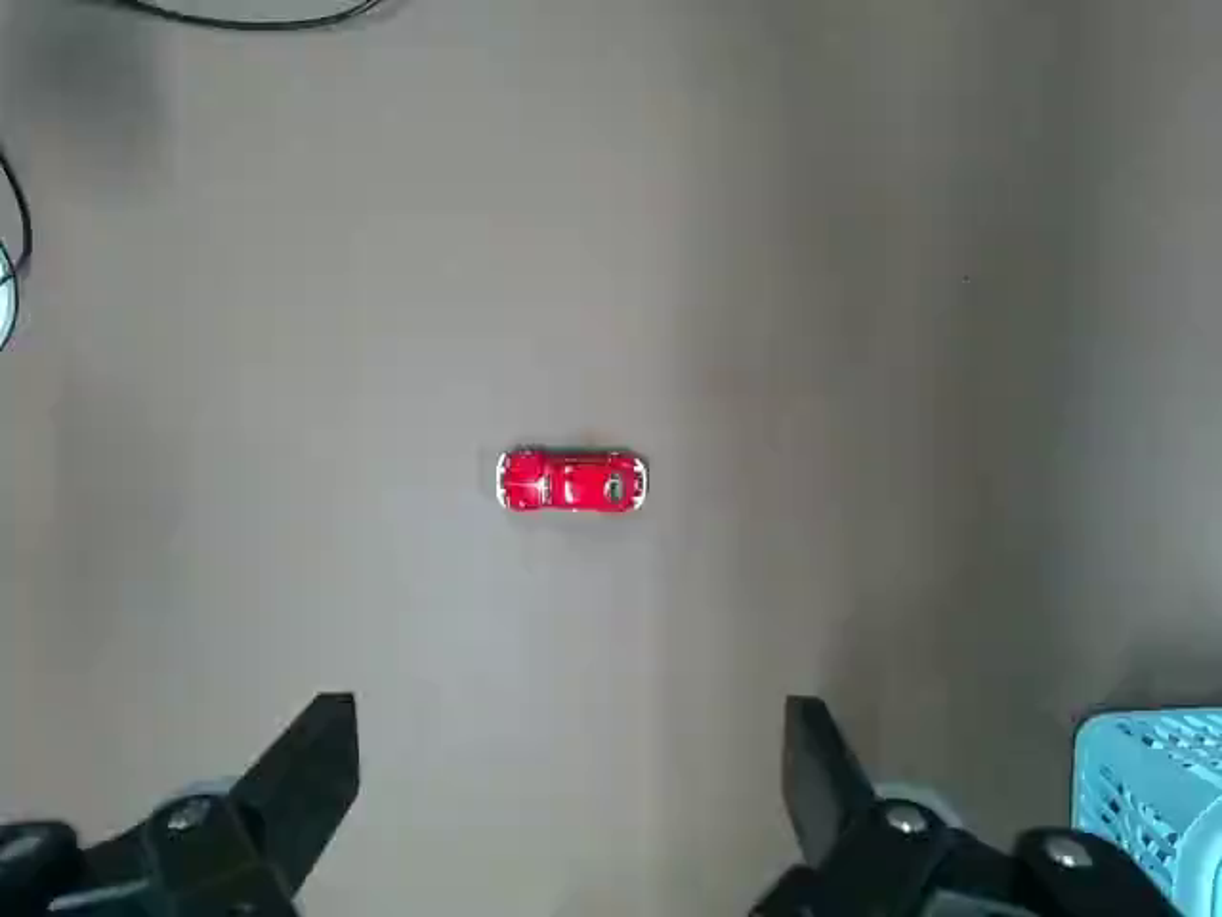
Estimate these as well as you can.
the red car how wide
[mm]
46 mm
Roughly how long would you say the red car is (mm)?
116 mm
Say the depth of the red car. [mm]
570 mm
